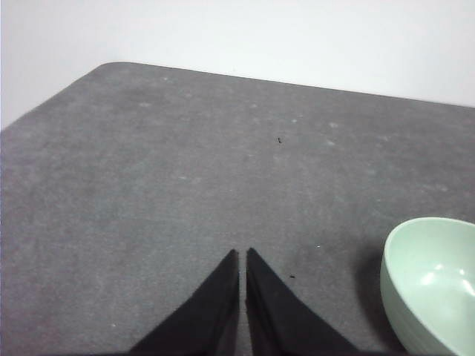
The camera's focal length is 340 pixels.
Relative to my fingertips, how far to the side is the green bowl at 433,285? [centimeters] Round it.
15cm right
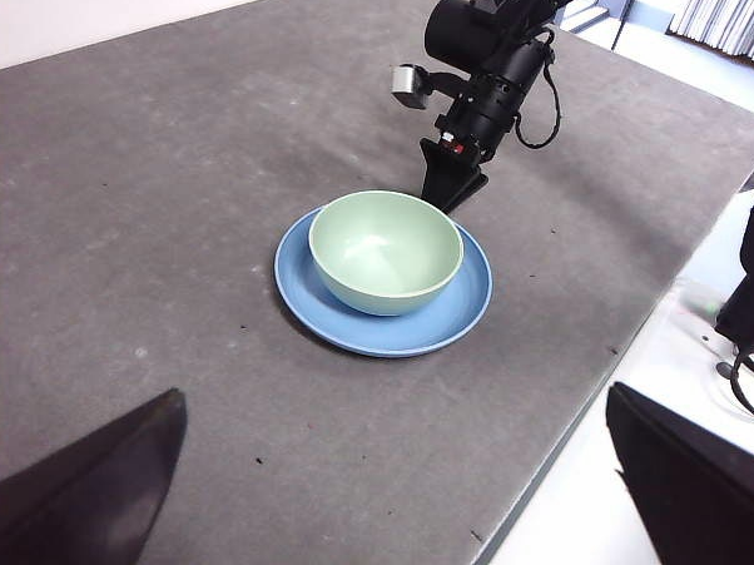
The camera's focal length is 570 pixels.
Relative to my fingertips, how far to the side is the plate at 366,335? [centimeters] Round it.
3cm left
